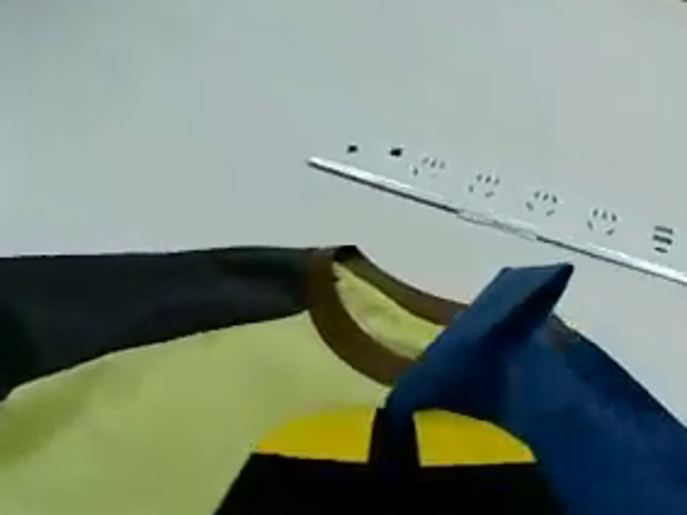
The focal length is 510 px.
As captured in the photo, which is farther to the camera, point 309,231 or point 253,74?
point 253,74

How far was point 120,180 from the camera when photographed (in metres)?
0.386

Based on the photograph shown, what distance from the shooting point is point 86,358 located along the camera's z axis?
0.262 meters

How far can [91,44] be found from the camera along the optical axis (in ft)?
2.104

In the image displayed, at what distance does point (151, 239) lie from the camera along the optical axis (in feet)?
1.101

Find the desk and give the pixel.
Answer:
(309, 54)

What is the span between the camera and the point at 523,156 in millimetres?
359

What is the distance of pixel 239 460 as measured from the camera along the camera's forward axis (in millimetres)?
220

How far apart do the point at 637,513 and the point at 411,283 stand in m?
0.173

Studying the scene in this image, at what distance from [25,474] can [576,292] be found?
31.6cm

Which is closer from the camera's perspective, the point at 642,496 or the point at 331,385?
the point at 642,496

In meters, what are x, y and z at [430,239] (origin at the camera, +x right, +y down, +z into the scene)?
(0.054, -0.011, 0.312)

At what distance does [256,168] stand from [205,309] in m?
0.138

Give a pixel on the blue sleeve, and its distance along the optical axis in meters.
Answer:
[600, 460], 0.194 meters

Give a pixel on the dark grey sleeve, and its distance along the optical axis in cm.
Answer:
[78, 300], 29.7 cm

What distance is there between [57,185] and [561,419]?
16.12 inches

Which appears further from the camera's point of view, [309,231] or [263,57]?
[263,57]

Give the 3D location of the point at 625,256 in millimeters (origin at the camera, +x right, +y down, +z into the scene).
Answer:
(171, 5, 281)

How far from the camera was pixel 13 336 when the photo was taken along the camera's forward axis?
27.5 centimetres

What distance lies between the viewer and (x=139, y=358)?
10.35 inches

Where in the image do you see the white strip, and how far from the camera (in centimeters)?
[515, 214], 31.8 centimeters

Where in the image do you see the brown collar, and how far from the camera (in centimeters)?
[350,331], 26.3 centimeters
